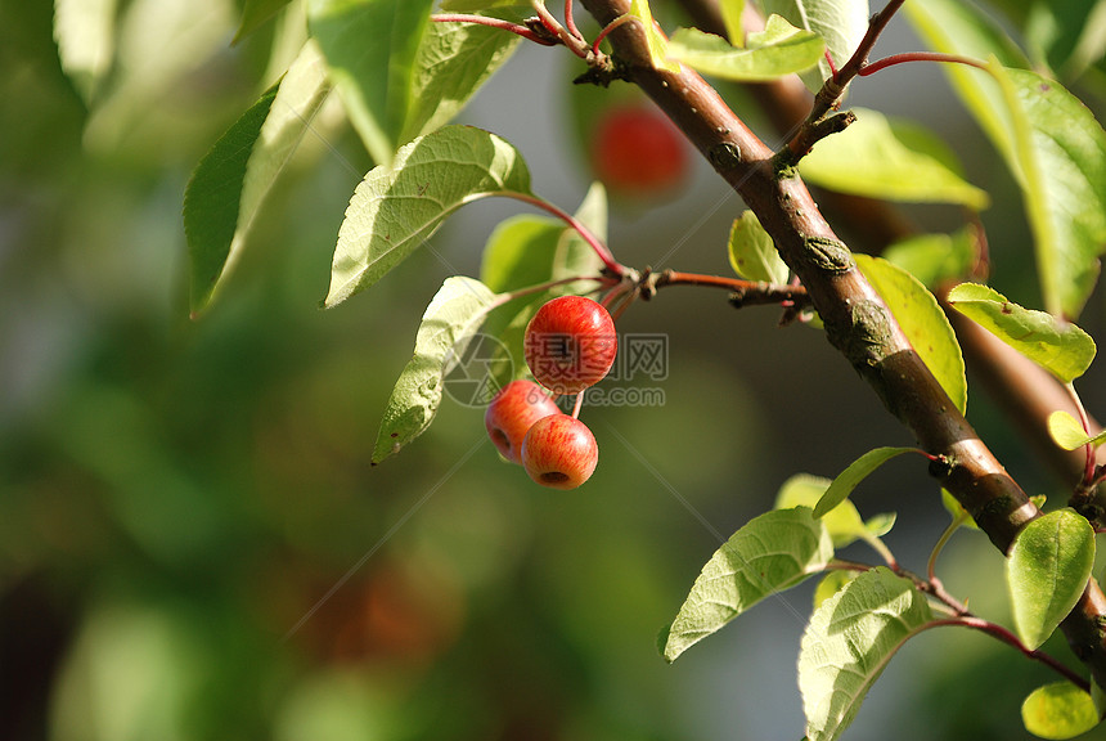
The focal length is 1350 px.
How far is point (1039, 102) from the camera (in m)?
0.158
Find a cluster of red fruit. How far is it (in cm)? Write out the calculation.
Location: (561, 371)
Edges: (535, 479), (579, 296)
Size in pixels = √((579 − 535)² + (479 − 296)²) = 188 px
Physical size ≈ 2.9 cm
Distance from the camera = focal length × physical size ÷ size in pixels = 1350 × 2.9 ÷ 188 = 20.8 cm
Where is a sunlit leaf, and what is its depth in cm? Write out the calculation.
Location: (262, 167)
Edges: (193, 314), (319, 54)
Size in pixels = √((319 − 193)² + (314 − 54)²) = 289 px
Physical size ≈ 3.6 cm
Distance from the camera = focal length × physical size ÷ size in pixels = 1350 × 3.6 ÷ 289 = 16.8 cm
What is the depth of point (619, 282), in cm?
21.5
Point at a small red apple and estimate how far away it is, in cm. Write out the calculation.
Location: (570, 344)
Edges: (548, 387), (592, 300)
Size in pixels = √((592 − 548)² + (387 − 300)²) = 97 px
Physical size ≈ 1.5 cm
Distance from the camera = focal length × physical size ÷ size in pixels = 1350 × 1.5 ÷ 97 = 20.9 cm
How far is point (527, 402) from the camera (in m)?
0.221
